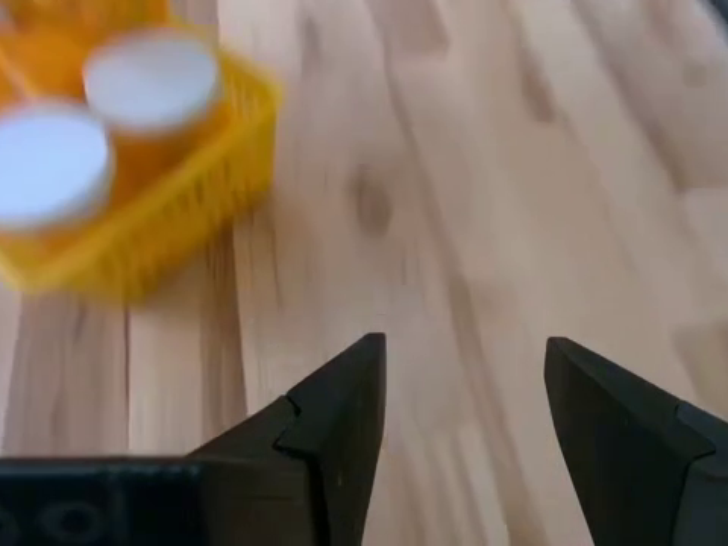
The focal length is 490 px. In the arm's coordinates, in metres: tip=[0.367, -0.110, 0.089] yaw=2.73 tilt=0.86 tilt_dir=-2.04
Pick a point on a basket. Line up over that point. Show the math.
Basket: at (122, 228)
Going straight down, the gripper lands at: (440, 443)
Offset right in the picture: about -0.110 m
Offset up in the picture: about 0.057 m
Picture right, in the arm's axes = (cos(yaw), sin(yaw)) = (cos(2.73), sin(2.73)) = (-0.916, 0.400)
Picture up, in the arm's axes = (-sin(yaw), cos(yaw)) = (-0.400, -0.916)
Move = offset right * picture right + offset up * picture up = -0.110 * (-0.916, 0.400) + 0.057 * (-0.400, -0.916) = (0.078, -0.096) m
New position = tip + move = (0.367, -0.110) + (0.078, -0.096) = (0.445, -0.206) m
Length of the move = sqrt(0.078^2 + (-0.096)^2) = 0.124 m
Lined up before the move (within 0.02 m)? 0.124 >= 0.02, so no
